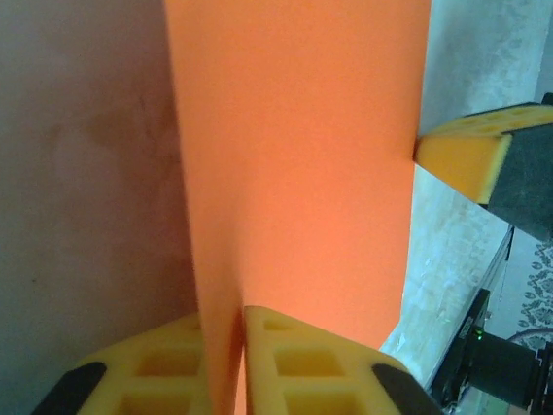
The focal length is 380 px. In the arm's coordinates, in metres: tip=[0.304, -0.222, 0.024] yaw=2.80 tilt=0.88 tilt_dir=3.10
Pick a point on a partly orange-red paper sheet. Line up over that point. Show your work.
Partly orange-red paper sheet: at (296, 43)
Spot straight below the gripper: (213, 311)
Gap right in the picture: about 0.035 m
Gap up in the picture: about 0.070 m
Picture right, in the arm's axes = (cos(yaw), sin(yaw)) = (cos(2.80), sin(2.80)) = (-0.942, 0.335)
Picture up, in the arm's axes = (-sin(yaw), cos(yaw)) = (-0.335, -0.942)
Move = gap right * picture right + gap up * picture up = 0.035 * (-0.942, 0.335) + 0.070 * (-0.335, -0.942) = (-0.056, -0.054) m
New position = tip + move = (0.304, -0.222) + (-0.056, -0.054) = (0.248, -0.276) m
Distance to move = sqrt((-0.056)^2 + (-0.054)^2) = 0.078 m
Lined up already (within 0.02 m)? 0.078 >= 0.02, so no
